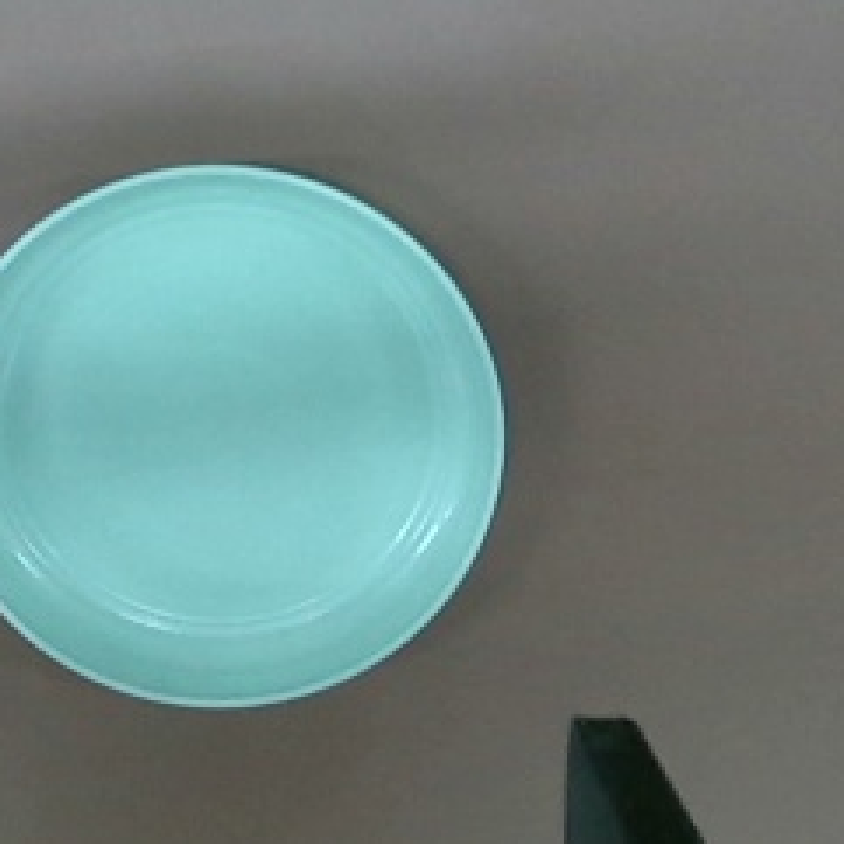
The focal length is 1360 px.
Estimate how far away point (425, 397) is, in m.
0.49
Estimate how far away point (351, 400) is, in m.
0.49
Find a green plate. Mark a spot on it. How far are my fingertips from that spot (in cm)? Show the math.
Where the fingertips would meet: pixel (170, 749), depth ≈ 16.4 cm
Green plate: pixel (218, 393), depth ≈ 49.0 cm
Forward = object depth - fingertip depth = 49.0 - 16.4 = 32.6 cm
Right of the fingertips ≈ -0.3 cm
Down from the fingertips ≈ -0.5 cm
Total distance = √(forward² + right² + down²) = √(32.6² + (-0.3)² + (-0.5)²) = 32.6 cm
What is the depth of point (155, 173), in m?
0.45
